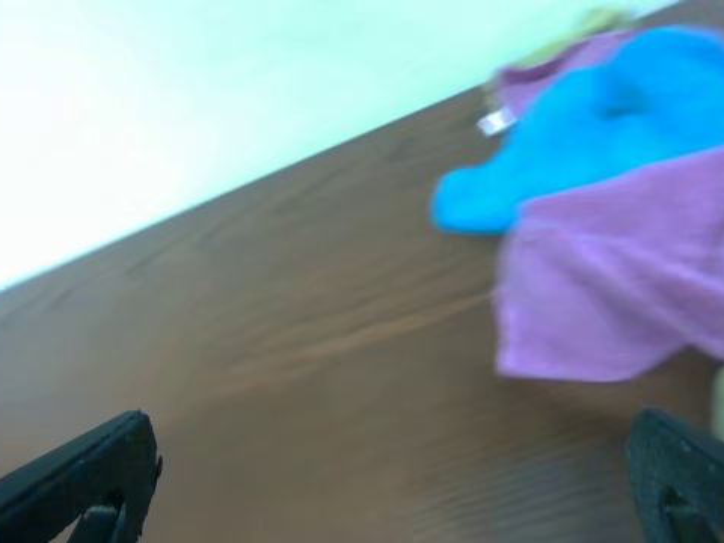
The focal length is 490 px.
**After mirroring the image left-to-right, on which side of the gripper, left or right, would the small white tag @ (498, 121) sit?**
Left

**Someone who gets it wrong says the small white tag @ (498, 121) is on which side of the gripper in the camera view, right or left?**
Left

**Would the centre of the photo get closer to the cloth @ (699, 276) if the cloth @ (699, 276) were nudged slightly rightward?**
No

